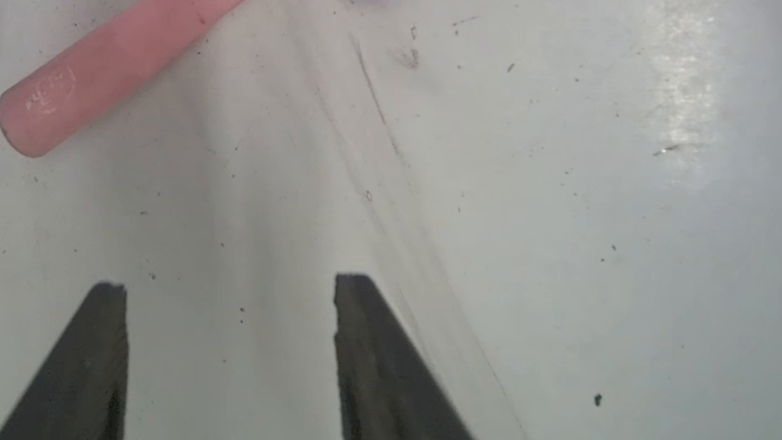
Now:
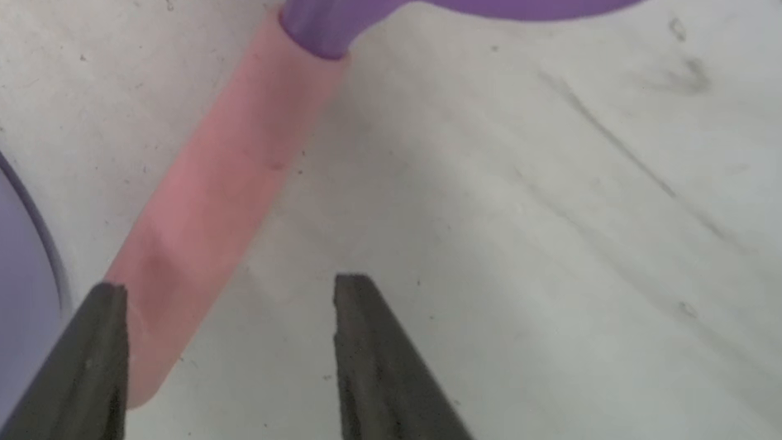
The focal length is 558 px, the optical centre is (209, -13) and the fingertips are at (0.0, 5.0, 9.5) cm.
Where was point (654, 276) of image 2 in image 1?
[360, 171]
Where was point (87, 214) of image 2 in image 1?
[27, 40]
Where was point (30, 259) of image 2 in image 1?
out of view
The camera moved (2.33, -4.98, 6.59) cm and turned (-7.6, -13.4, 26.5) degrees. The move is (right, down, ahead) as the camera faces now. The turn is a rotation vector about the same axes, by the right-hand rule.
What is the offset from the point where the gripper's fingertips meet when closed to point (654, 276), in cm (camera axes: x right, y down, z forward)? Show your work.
Match in image 1: (360, 171)
Lens distortion: small
Corrected for the turn = (360, 171) rotated by (7.6, 13.4, -26.5) degrees = (560, -14)
Shift in y = -14 − 276 = -290 px
Pixels from centre = -14 − (-13) = -1 px
Depth = (focal length × move down − pixels from centre × move ahead) / shift = (558 × (-4.98) − (-1) × 6.59) / (-290) = (-2778.84 − (-6.59)) / (-290) = -2772.25 / (-290) = 9.6 cm
Right of the camera ≈ 7.6 cm
Down from the camera ≈ 4.6 cm
Offset = (right, down, depth) − fingertips = (7.6, 4.6, 9.6) − (0.0, 5.0, 9.5) = (7.6, -0.4, 0.1) cm
Would closing now pinch that exact spot? no
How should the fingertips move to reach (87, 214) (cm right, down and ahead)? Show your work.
Match in image 1: (27, 40)
Lens distortion: small
Corrected for the turn = (27, 40) rotated by (7.6, 13.4, -26.5) degrees = (184, 10)
Shift in y = 10 − 214 = -204 px
Pixels from centre = 10 − (-13) = 23 px
Depth = (focal length × move down − pixels from centre × move ahead) / shift = (558 × (-4.98) − 23 × 6.59) / (-204) = (-2778.84 − 151.57) / (-204) = -2930.41 / (-204) = 14.4 cm
Right of the camera ≈ -3.2 cm
Down from the camera ≈ 5.5 cm
Offset = (right, down, depth) − fingertips = (-3.2, 5.5, 14.4) − (0.0, 5.0, 9.5) = (-3.2, 0.5, 4.9) cm
Would closing now pinch that exact spot? no
